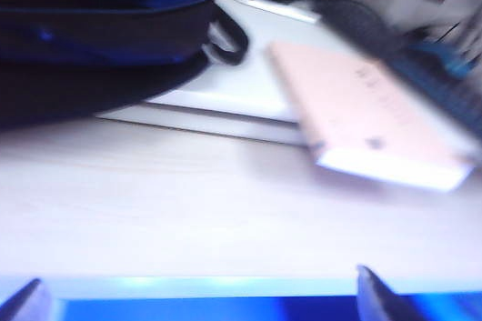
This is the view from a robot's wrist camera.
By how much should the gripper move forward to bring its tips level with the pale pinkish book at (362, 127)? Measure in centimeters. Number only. 28.4
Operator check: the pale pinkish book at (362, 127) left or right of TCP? right
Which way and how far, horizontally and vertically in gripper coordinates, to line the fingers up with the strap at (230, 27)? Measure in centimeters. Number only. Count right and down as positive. -0.7, 6.1
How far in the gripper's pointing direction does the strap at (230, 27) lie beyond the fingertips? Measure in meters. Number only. 0.405
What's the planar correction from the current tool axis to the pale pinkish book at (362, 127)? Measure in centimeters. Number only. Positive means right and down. 12.4, 12.5
